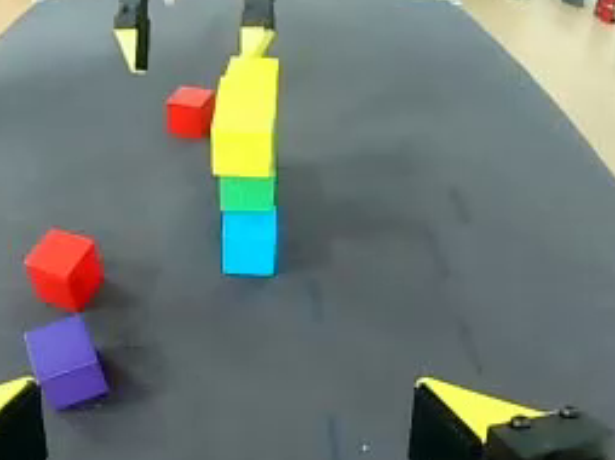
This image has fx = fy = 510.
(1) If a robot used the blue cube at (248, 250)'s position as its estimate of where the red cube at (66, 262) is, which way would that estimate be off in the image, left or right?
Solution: right
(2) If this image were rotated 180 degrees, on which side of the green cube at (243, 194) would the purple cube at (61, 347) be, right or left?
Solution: right
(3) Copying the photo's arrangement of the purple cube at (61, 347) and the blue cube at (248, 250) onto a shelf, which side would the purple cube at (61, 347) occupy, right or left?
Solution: left
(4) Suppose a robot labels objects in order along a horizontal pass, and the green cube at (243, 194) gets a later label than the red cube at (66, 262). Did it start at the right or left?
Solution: left
